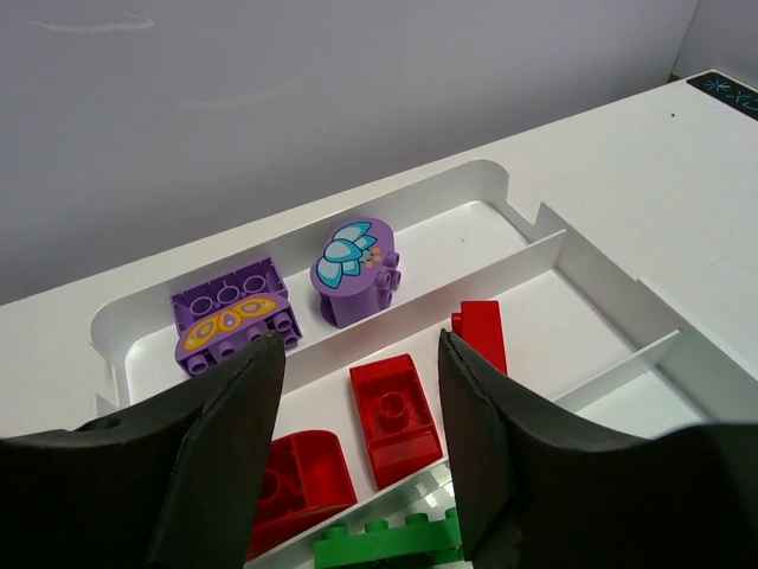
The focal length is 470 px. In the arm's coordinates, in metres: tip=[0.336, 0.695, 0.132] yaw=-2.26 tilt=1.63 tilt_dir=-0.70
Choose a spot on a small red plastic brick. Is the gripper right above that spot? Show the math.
Small red plastic brick: pixel (400, 435)
Spot straight below the gripper: (378, 447)
Offset right in the image ≈ 0.010 m
Offset up in the image ≈ 0.005 m
Image right, in the arm's axes = (cos(yaw), sin(yaw)) = (cos(-2.26), sin(-2.26)) = (-0.636, -0.772)
Image up, in the arm's axes = (-sin(yaw), cos(yaw)) = (0.772, -0.636)
Move = offset right × image right + offset up × image up = 0.010 × (-0.636, -0.772) + 0.005 × (0.772, -0.636) = (-0.003, -0.011) m
Target = tip + move = (0.336, 0.695) + (-0.003, -0.011) = (0.333, 0.684) m
Distance to move = √((-0.003)² + (-0.011)²) = 0.011 m
Lined up (within 0.02 m)? 0.011 < 0.02, so yes
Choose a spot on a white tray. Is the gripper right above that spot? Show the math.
White tray: pixel (596, 340)
Spot straight below the gripper: (378, 447)
Offset right in the image ≈ 0.117 m
Offset up in the image ≈ 0.062 m
Image right, in the arm's axes = (cos(yaw), sin(yaw)) = (cos(-2.26), sin(-2.26)) = (-0.636, -0.772)
Image up, in the arm's axes = (-sin(yaw), cos(yaw)) = (0.772, -0.636)
Move = offset right × image right + offset up × image up = 0.117 × (-0.636, -0.772) + 0.062 × (0.772, -0.636) = (-0.027, -0.130) m
Target = tip + move = (0.336, 0.695) + (-0.027, -0.130) = (0.309, 0.565) m
Distance to move = √((-0.027)² + (-0.130)²) = 0.133 m
Lined up (within 0.02 m)? 0.133 ≥ 0.02, so no
